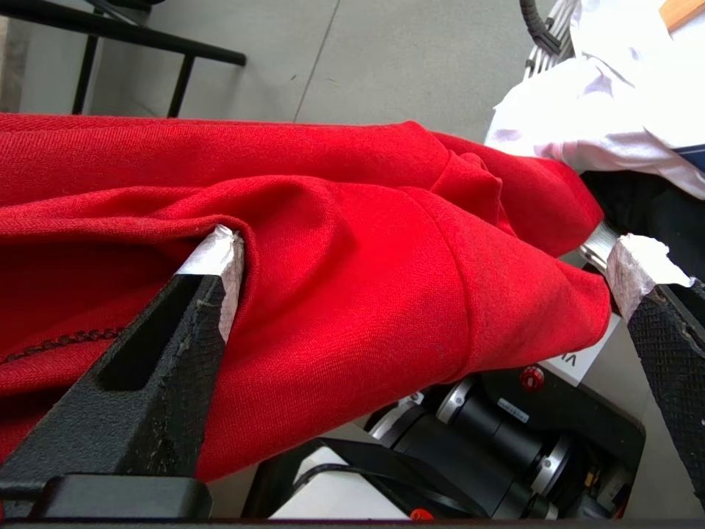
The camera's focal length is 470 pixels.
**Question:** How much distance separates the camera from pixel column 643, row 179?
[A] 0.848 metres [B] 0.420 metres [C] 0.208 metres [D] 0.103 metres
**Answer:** [B] 0.420 metres

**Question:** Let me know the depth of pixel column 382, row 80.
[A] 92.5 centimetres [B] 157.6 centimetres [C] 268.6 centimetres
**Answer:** [A] 92.5 centimetres

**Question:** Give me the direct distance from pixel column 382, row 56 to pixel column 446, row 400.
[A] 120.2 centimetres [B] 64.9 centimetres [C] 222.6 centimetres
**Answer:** [B] 64.9 centimetres

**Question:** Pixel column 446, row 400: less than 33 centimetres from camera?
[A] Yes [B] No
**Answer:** [B] No

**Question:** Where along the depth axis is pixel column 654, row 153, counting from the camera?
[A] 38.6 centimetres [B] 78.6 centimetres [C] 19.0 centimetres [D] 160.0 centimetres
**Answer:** [A] 38.6 centimetres

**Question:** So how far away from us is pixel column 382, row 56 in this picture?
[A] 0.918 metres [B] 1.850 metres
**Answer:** [A] 0.918 metres

